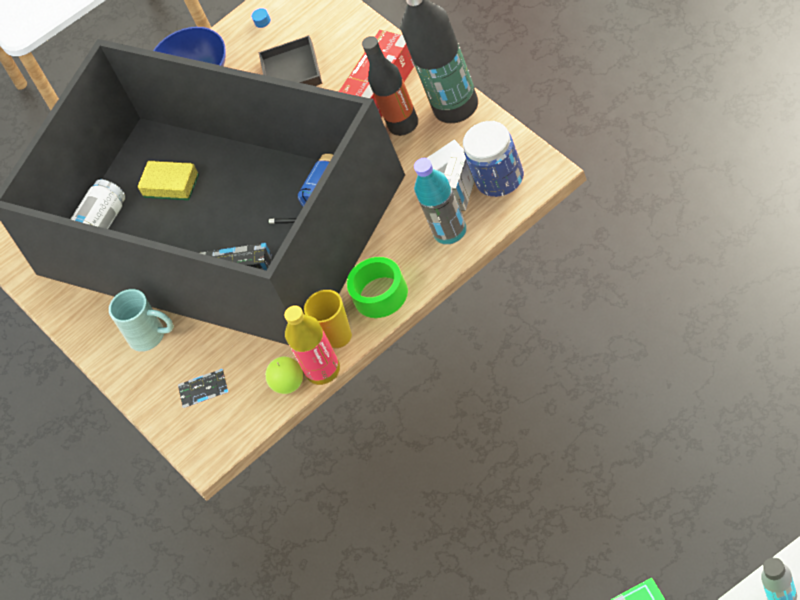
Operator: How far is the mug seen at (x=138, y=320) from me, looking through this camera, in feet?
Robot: Roughly 13.6 feet
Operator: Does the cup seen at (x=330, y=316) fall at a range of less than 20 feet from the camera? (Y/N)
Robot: Y
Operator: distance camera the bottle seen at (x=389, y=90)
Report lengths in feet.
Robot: Roughly 13.9 feet
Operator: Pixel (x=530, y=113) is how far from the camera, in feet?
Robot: Roughly 16.8 feet
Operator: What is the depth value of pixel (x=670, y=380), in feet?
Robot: Roughly 15.2 feet
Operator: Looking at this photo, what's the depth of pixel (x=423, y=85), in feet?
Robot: Roughly 14.0 feet
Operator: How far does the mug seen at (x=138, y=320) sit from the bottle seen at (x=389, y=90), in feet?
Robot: Roughly 2.0 feet
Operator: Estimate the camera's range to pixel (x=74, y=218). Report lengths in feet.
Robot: Roughly 14.3 feet
